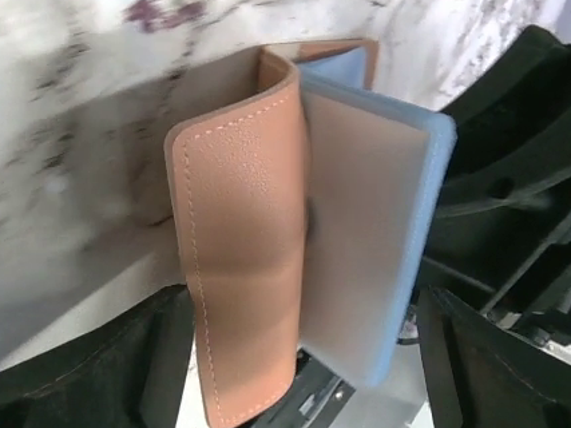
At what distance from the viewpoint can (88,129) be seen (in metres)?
0.132

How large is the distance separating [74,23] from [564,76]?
16.2cm

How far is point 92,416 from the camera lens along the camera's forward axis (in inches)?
3.47

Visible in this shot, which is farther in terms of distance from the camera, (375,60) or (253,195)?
(375,60)

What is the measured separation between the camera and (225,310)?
0.154 m

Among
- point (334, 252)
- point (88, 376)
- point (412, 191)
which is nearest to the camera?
point (88, 376)

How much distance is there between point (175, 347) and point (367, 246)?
0.216ft

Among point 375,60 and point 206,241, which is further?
point 375,60

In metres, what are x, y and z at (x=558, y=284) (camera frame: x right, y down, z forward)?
(0.102, 0.026, 0.186)

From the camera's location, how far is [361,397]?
0.496 m

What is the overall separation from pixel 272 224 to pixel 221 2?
0.064 metres

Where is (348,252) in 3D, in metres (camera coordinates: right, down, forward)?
(0.021, 0.012, 0.170)

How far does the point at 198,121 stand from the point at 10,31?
0.132 ft

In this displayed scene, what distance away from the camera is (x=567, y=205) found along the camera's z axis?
16.7 cm

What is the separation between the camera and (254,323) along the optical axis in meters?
0.162

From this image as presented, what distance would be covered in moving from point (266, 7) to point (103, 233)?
0.085 m

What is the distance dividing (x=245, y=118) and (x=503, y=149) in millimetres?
119

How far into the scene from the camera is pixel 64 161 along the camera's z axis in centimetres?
13.0

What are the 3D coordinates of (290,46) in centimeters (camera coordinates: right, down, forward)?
(0.2, -5.8, 18.5)

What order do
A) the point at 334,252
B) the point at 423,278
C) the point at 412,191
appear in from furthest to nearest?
the point at 423,278
the point at 334,252
the point at 412,191

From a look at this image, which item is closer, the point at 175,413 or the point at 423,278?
the point at 175,413

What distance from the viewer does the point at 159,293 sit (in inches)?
5.44

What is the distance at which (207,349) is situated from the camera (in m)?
0.156
